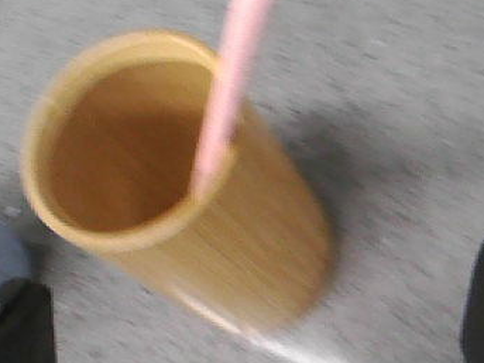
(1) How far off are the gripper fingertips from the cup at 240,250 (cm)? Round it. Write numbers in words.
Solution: thirteen centimetres
